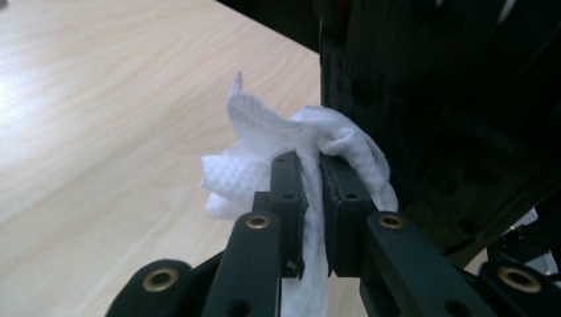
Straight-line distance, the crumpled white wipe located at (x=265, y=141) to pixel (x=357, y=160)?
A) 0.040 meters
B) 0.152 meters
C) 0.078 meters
A) 0.040 meters

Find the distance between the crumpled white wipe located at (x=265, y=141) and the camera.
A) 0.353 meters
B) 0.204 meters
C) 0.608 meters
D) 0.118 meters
D) 0.118 meters

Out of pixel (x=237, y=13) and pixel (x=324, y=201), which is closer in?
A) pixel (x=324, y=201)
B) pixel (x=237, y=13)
A) pixel (x=324, y=201)

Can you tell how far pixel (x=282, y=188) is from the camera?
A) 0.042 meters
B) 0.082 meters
B) 0.082 meters

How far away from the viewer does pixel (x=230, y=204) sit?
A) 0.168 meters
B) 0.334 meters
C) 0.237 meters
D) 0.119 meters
D) 0.119 meters

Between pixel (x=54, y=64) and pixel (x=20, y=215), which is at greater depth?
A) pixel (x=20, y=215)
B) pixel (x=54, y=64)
B) pixel (x=54, y=64)

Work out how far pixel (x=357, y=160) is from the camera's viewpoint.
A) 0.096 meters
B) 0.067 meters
A) 0.096 meters

